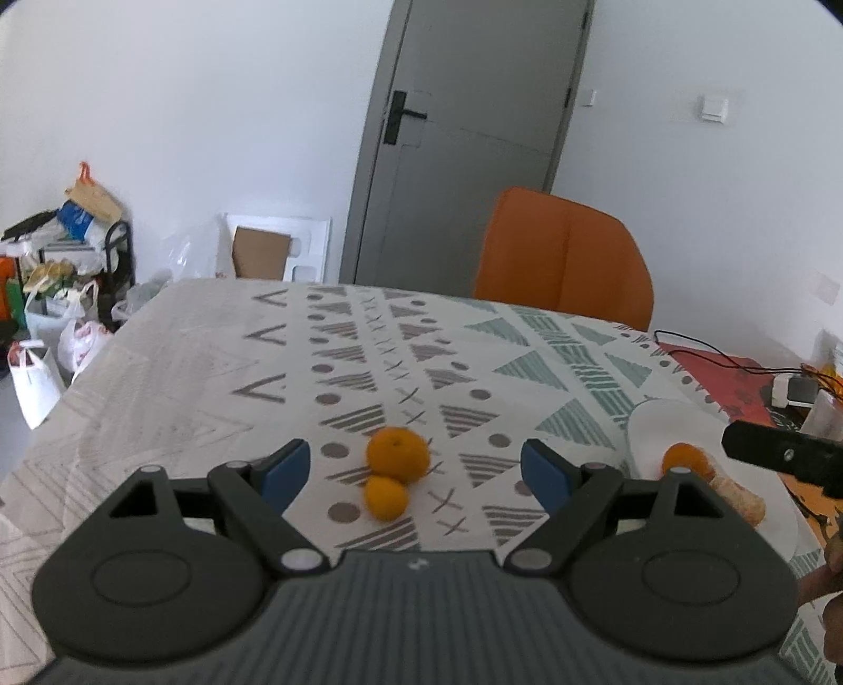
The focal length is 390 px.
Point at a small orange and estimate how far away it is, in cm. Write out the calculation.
Location: (396, 452)
Edges: (368, 443), (429, 464)
Size in pixels = √((429 - 368)² + (464 - 443)²) = 65 px
Real size ≈ 4.0 cm
Distance = focal length · real size / size in pixels = 390 · 4.0 / 65 = 24.0 cm
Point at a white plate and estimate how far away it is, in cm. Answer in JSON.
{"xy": [659, 424], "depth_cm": 31.0}
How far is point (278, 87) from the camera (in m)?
1.23
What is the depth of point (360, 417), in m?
0.28
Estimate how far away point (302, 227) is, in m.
1.55
